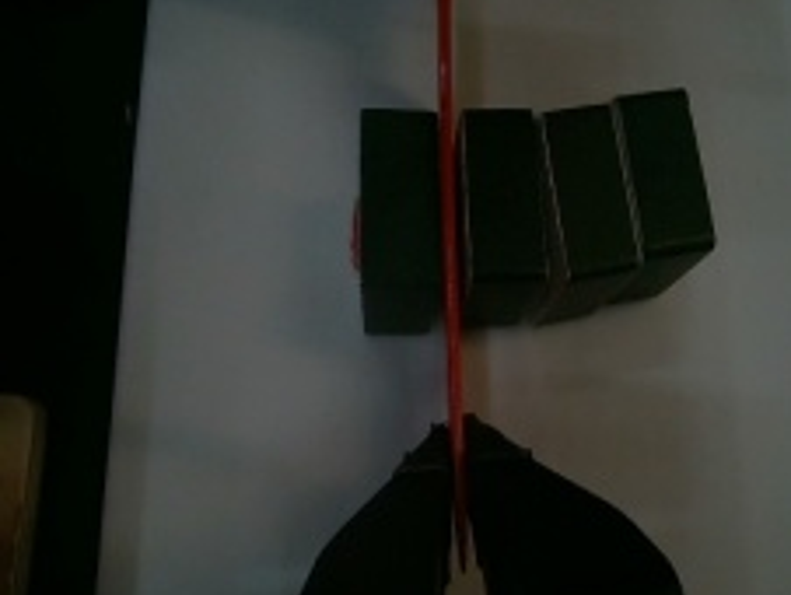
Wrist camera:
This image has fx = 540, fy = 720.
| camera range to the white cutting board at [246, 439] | 14.5 cm. |
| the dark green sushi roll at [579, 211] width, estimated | 2.1 cm. |
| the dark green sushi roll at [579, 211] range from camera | 13.1 cm. |
